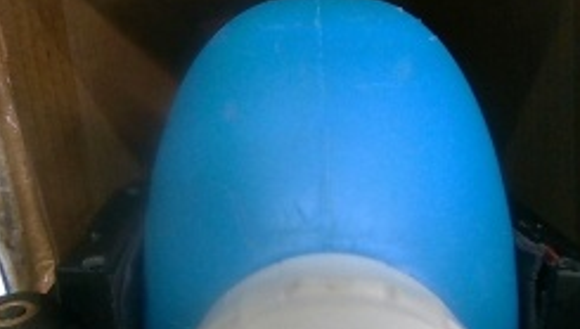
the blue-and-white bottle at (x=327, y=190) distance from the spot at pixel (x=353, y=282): 13mm.
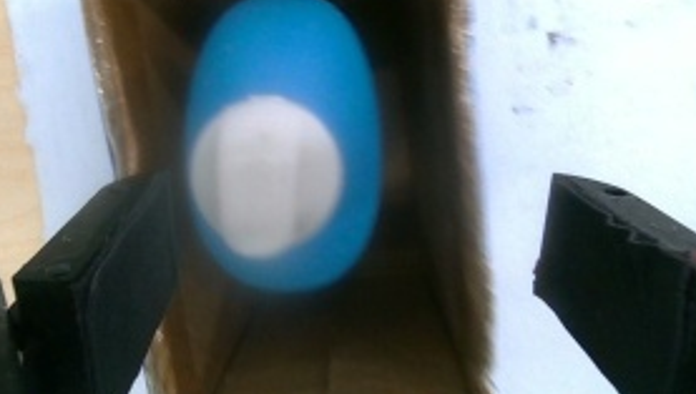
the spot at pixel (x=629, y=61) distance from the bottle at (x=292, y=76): 242mm.
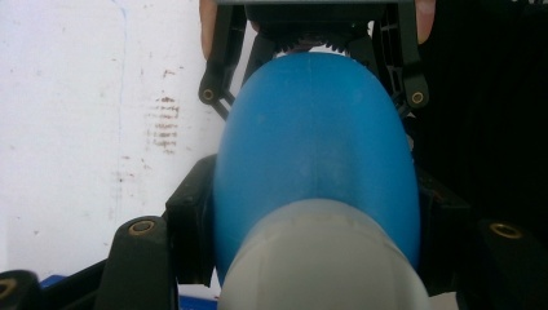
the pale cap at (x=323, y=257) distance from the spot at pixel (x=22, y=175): 485mm.
